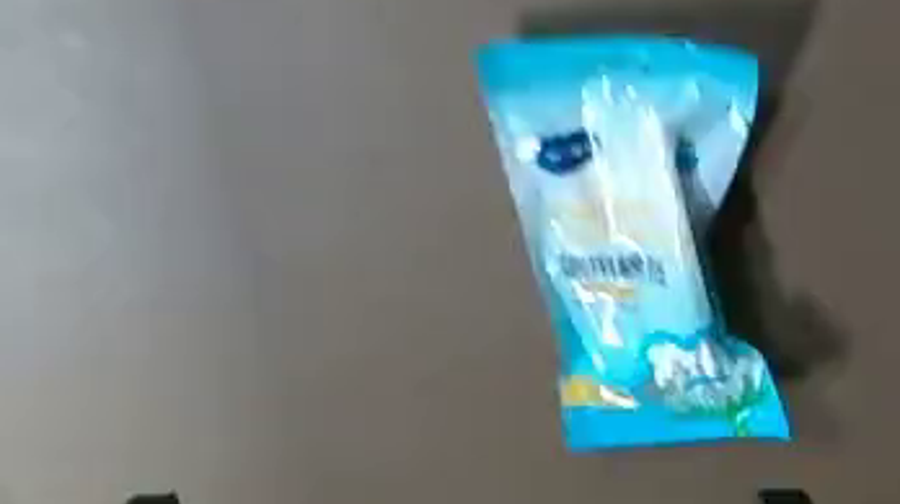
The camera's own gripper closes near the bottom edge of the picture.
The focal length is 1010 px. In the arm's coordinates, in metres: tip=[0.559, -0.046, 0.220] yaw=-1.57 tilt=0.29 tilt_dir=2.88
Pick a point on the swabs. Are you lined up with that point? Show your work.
Swabs: pixel (627, 244)
Going straight down, the gripper lands at: (554, 80)
Gap right in the picture ≈ 0.026 m
Gap up in the picture ≈ -0.059 m
Picture right, in the arm's axes = (cos(yaw), sin(yaw)) = (cos(-1.57), sin(-1.57)) = (0.001, -1.000)
Picture up, in the arm's axes = (-sin(yaw), cos(yaw)) = (1.000, 0.001)
Move = gap right * picture right + gap up * picture up = 0.026 * (0.001, -1.000) + (-0.059) * (1.000, 0.001) = (-0.059, -0.026) m
Target = tip + move = (0.559, -0.046) + (-0.059, -0.026) = (0.500, -0.072) m
Length of the move = sqrt((-0.059)^2 + (-0.026)^2) = 0.064 m
Lined up (within 0.02 m)? 0.064 >= 0.02, so no
